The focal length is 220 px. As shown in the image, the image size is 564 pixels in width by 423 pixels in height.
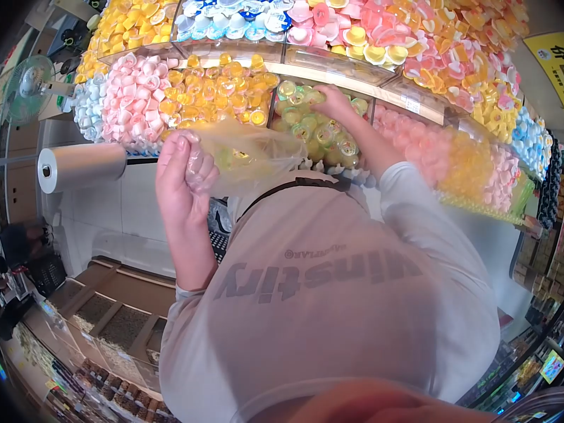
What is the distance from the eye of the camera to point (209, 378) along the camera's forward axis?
0.547 feet

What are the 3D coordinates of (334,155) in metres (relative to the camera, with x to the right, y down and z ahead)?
(0.157, -0.171, 0.630)

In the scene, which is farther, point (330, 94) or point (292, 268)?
point (330, 94)

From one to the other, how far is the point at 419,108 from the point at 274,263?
697 millimetres

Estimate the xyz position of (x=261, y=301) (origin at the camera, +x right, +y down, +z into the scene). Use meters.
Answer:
(-0.023, 0.095, 0.216)

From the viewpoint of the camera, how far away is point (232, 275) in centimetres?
25.0

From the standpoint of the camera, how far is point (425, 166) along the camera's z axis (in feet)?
1.764

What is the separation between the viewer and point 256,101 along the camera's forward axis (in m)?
0.527

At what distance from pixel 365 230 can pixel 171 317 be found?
337 millimetres

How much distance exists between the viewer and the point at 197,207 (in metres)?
0.274

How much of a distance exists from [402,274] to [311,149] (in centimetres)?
44.8

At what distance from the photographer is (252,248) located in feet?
0.917

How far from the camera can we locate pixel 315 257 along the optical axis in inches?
10.23

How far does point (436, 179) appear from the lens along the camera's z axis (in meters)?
0.570

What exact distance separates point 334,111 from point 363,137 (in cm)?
11.1

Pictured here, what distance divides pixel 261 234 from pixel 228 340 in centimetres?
15.2

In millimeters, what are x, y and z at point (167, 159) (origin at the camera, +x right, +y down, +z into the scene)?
(-138, -63, 229)

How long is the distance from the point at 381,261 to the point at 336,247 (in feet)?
0.195

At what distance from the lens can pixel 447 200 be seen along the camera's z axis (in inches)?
24.56
